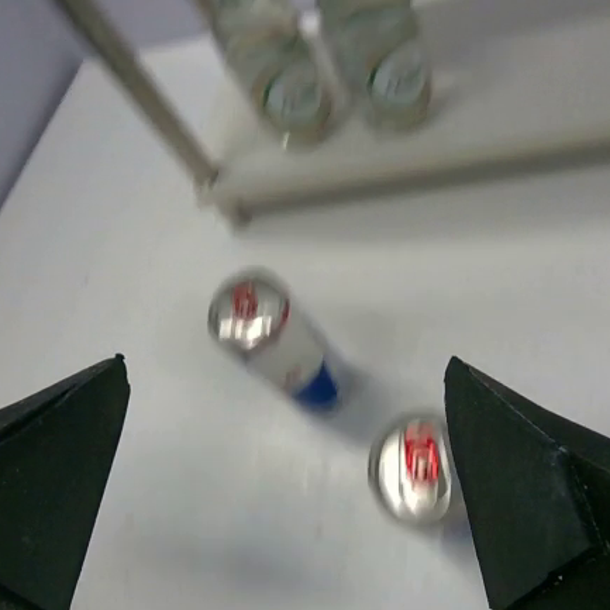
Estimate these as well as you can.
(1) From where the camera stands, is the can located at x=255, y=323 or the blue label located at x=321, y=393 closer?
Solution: The can
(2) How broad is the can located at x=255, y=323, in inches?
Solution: 1.8 in
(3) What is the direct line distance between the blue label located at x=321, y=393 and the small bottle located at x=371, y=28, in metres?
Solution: 0.249 m
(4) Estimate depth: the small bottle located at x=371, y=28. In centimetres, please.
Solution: 36.5 cm
